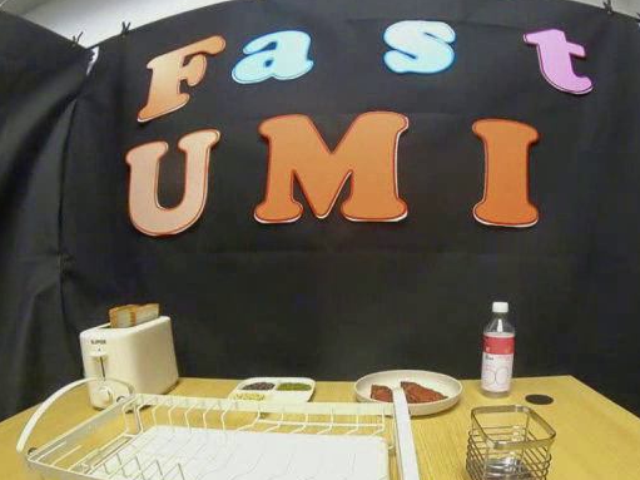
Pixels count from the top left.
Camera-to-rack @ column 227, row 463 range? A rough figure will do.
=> ~415 mm
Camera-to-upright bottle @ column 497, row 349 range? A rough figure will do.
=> ~627 mm
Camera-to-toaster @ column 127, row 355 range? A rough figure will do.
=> ~615 mm
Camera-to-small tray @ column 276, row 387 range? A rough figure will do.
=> ~719 mm
